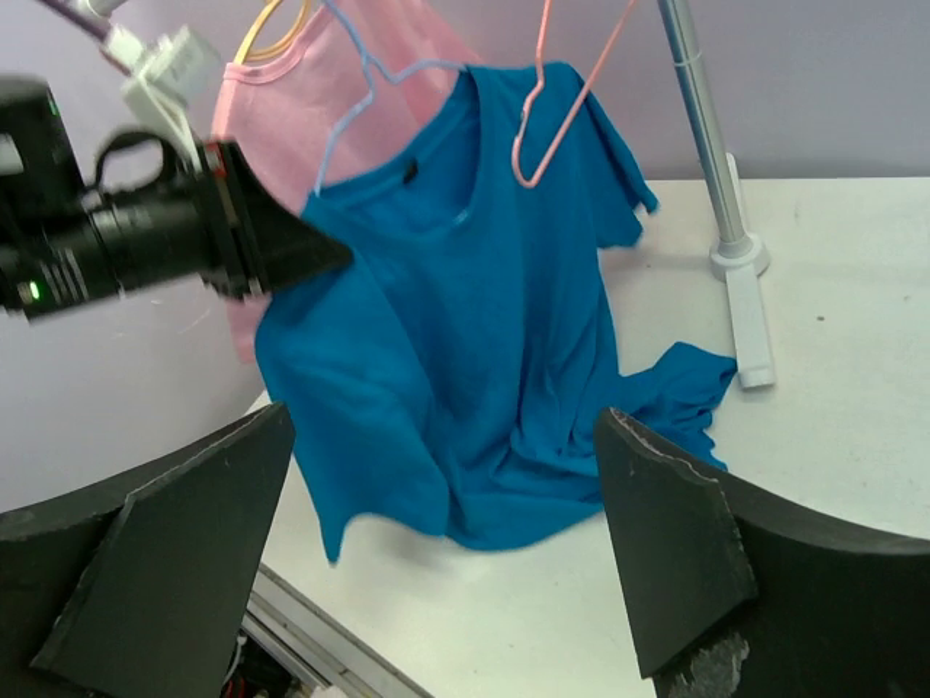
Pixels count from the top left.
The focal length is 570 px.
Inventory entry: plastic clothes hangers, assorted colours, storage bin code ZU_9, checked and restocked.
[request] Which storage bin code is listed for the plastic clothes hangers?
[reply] The storage bin code listed is ZU_9.
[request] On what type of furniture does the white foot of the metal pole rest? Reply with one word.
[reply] Table
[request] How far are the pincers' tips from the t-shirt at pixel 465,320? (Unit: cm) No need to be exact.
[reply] 36 cm.
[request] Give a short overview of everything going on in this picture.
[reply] A blue short-sleeved top hangs from a light blue hanger, its lower part draping onto a white surface, with a pink garment behind it. A black robotic gripper reaches in from the left near the top's shoulder, and two dark jaws frame the bottom of the view. A pink hanger and a metal pole with a white foot are also visible.
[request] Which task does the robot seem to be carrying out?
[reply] Handling clothes on hangers
